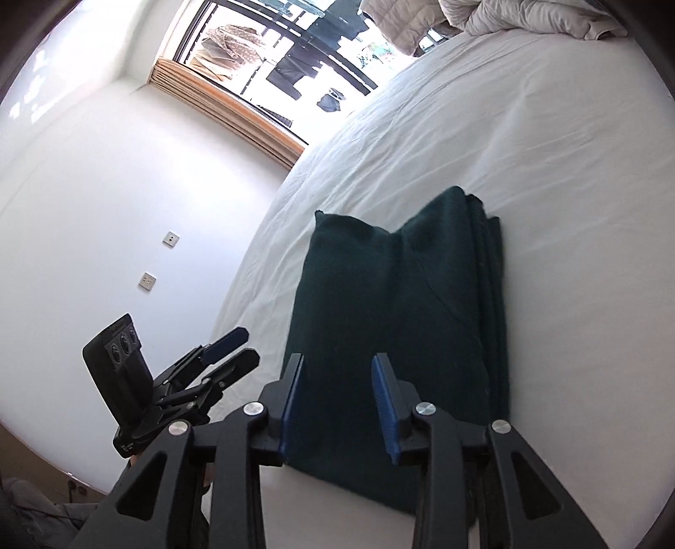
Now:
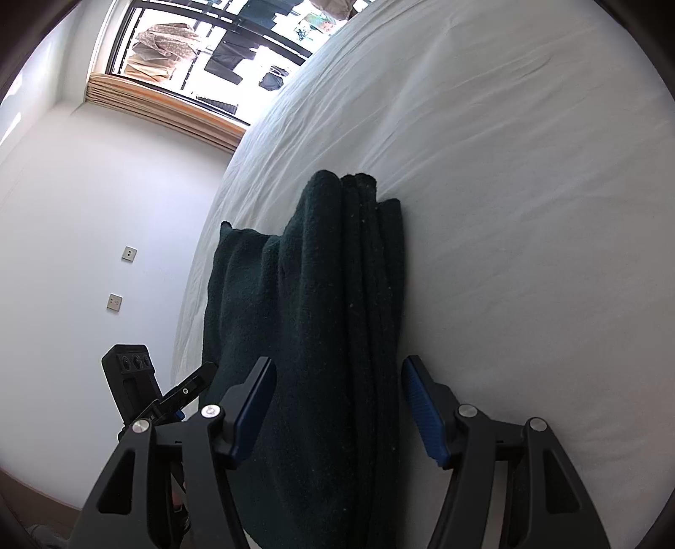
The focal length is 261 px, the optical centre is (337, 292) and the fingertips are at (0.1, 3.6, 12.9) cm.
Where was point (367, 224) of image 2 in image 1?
[486, 231]
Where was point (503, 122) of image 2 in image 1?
[566, 177]
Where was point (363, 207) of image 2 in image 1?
[481, 218]
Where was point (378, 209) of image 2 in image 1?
[490, 219]
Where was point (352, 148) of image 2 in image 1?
[450, 178]
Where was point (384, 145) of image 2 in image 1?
[480, 181]
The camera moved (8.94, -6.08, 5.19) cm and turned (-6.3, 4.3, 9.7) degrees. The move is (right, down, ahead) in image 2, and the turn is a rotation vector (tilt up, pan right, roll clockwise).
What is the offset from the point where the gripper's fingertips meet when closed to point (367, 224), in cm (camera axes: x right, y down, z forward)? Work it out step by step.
Same point in image 1: (486, 231)
Lens distortion: too large to triangulate
Depth by eye ~ 14.6 cm
Right of the camera = (x - centre x) * depth / focal length = (367 - 337) * 14.6 / 261 = 1.7 cm
Down from the camera = (y - centre y) * depth / focal length = (224 - 292) * 14.6 / 261 = -3.8 cm
From the fingertips = (right, down, depth) - fingertips = (1.7, -3.8, 14.6) - (0.1, 3.6, 12.9) = (1.6, -7.4, 1.7) cm
Between the fingers? no
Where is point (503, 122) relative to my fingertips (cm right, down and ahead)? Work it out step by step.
Same point in image 1: (566, 177)
Lens distortion: too large to triangulate
Depth by eye ~ 12.2 cm
Right of the camera ~ 11.3 cm
Down from the camera ~ -11.6 cm
From the fingertips = (right, down, depth) - fingertips = (11.3, -11.6, 12.2) - (0.1, 3.6, 12.9) = (11.2, -15.2, -0.7) cm
Between the fingers? no
